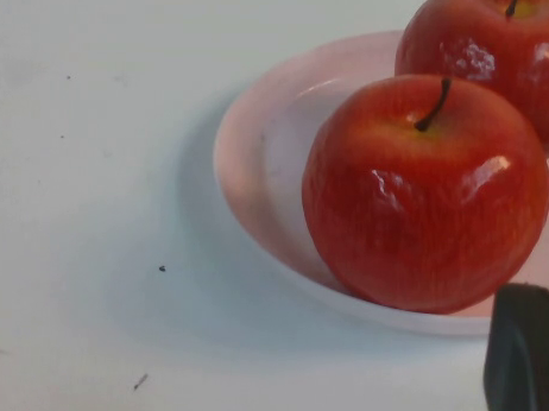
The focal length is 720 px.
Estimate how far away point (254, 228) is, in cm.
29.2
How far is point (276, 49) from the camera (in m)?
0.402
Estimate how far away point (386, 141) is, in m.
0.222
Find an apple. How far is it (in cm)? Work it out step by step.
Pixel: (427, 176)
Edge pixels: (303, 173), (546, 213)
Size in pixels = √((546 - 303)² + (213 - 173)²) = 246 px
Actual size ≈ 7.9 cm
Depth = focal length × actual size / size in pixels = 720 × 7.9 / 246 = 23.1 cm
